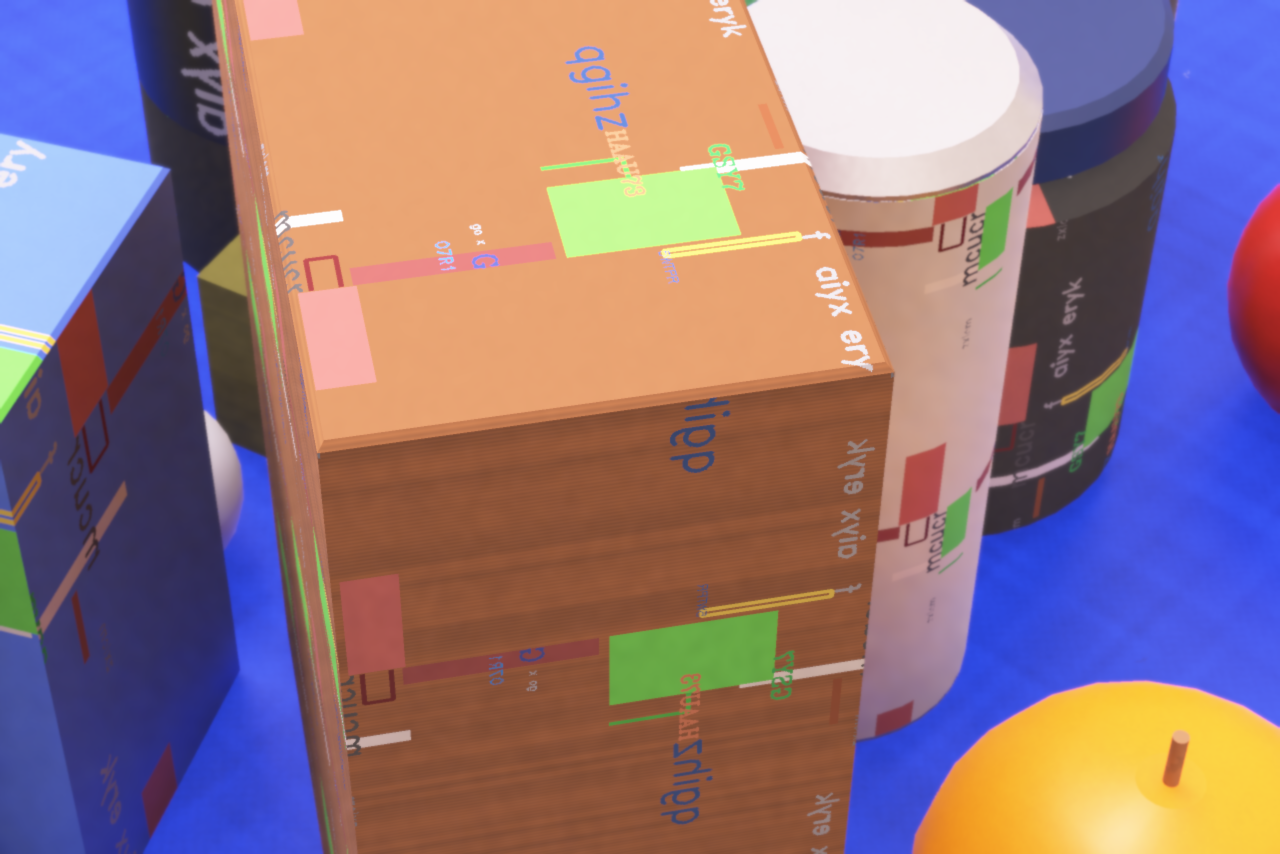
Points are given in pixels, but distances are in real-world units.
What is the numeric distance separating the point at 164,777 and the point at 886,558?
0.428 feet

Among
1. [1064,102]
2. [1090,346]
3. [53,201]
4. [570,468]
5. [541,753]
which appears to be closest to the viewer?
[570,468]

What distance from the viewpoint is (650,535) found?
0.904 ft

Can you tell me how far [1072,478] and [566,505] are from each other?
267 mm

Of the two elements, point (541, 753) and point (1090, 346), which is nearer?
point (541, 753)

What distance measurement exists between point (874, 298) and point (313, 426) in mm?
167

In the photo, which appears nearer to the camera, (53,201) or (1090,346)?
(53,201)

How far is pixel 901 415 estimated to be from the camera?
1.413ft

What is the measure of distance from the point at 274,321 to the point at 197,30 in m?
0.215

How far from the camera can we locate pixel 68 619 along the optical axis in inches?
16.47

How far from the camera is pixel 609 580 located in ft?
0.915

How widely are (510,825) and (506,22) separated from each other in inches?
3.50

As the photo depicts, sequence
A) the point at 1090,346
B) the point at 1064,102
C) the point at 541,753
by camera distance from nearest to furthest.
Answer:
the point at 541,753 < the point at 1064,102 < the point at 1090,346

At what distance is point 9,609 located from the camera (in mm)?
406

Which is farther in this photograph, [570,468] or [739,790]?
[739,790]

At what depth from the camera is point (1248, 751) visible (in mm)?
409

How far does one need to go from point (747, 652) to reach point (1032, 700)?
218mm

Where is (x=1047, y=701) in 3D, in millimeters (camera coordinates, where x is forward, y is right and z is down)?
(428, 63, 43)

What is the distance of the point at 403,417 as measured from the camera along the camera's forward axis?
0.854 ft

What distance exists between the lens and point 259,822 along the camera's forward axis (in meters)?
0.478

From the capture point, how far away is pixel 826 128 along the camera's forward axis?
40.3cm

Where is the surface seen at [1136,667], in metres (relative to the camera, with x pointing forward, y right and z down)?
(0.506, 0.091, 0.044)

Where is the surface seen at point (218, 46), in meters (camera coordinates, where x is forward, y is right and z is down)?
(0.407, -0.062, -0.056)
